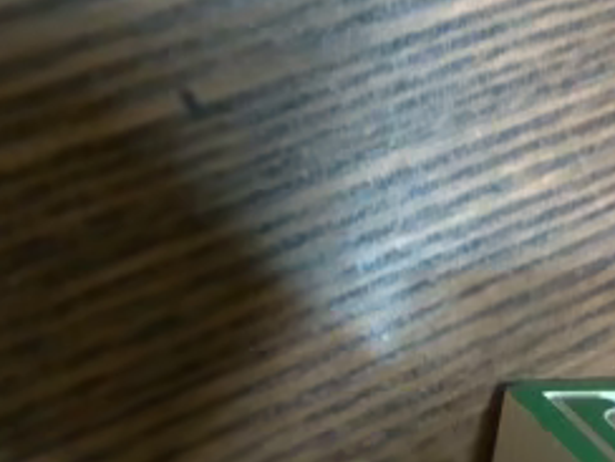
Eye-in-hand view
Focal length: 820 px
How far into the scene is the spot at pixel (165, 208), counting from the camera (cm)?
8
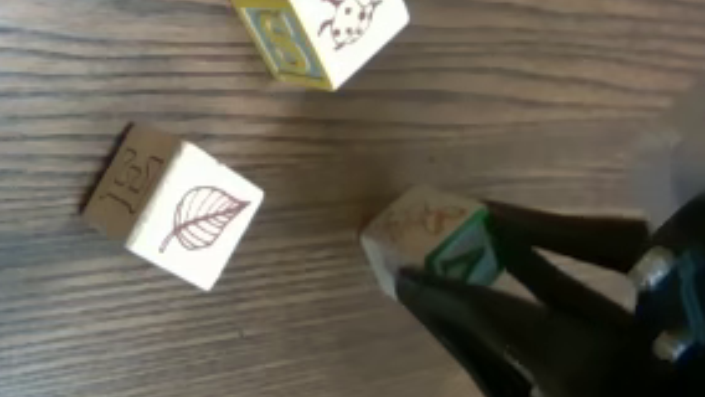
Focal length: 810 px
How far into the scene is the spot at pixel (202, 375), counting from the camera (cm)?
25
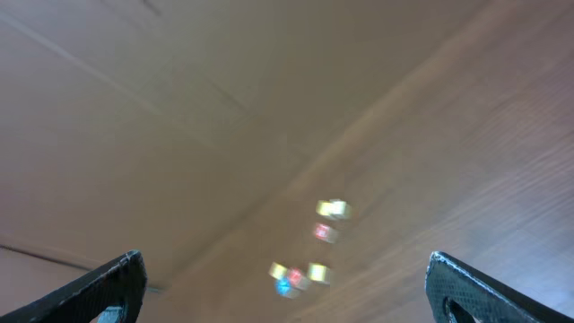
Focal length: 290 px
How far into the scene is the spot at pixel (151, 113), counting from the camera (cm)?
70
